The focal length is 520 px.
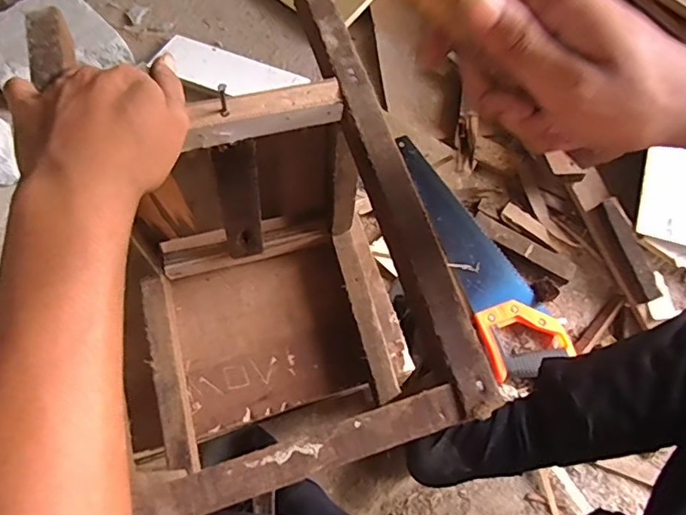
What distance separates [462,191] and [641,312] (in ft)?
1.057

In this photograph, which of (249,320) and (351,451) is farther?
(249,320)

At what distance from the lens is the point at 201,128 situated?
33.0 centimetres

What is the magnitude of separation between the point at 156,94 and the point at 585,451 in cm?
55.8

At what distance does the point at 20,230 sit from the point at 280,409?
0.330 m

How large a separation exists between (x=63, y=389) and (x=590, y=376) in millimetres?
558

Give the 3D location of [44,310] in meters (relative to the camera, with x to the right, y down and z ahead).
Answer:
(-0.123, 0.021, 0.218)

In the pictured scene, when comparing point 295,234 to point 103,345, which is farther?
point 295,234

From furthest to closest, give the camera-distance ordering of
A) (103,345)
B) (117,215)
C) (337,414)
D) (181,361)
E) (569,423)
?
(337,414) > (569,423) > (181,361) > (117,215) > (103,345)

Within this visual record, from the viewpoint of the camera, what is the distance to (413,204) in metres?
0.315

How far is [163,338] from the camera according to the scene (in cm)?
49.6

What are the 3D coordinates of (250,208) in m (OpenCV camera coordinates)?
(-0.079, -0.043, 0.448)

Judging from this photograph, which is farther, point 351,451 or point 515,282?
point 515,282

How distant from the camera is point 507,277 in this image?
2.596ft

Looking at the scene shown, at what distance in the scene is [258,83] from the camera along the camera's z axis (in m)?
0.912

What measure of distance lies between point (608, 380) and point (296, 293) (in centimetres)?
35.7

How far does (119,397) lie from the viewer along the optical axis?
0.738 ft

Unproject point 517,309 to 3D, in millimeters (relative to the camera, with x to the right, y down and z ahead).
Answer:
(255, 75, 767)

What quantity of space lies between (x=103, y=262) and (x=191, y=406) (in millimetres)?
306

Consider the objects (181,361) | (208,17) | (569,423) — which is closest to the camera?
(181,361)

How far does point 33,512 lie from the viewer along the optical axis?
0.181 meters

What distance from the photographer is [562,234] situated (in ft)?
2.701

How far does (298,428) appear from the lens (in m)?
0.712
